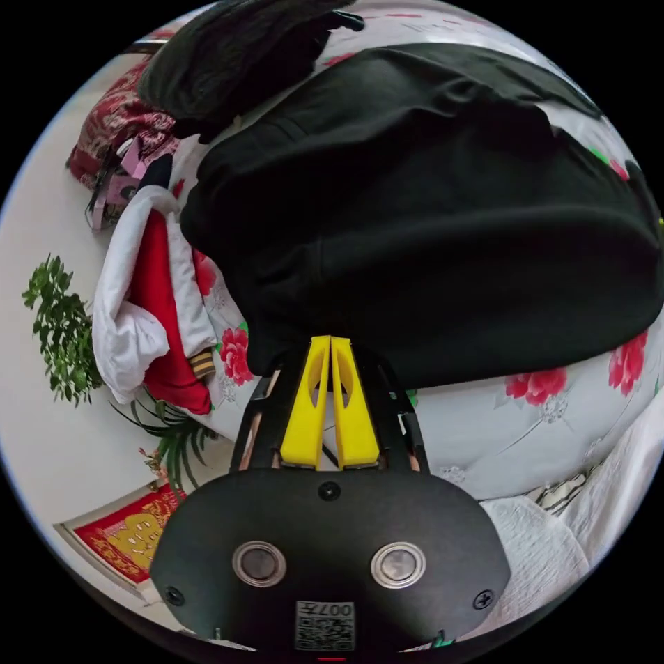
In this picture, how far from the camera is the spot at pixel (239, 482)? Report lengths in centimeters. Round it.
4 cm
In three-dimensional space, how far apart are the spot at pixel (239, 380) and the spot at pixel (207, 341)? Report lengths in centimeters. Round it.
8 cm
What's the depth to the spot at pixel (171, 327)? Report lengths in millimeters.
237 mm
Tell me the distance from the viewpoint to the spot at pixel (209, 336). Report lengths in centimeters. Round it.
27 cm
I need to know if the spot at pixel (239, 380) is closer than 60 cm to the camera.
Yes
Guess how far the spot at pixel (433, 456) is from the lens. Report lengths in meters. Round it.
0.15 m
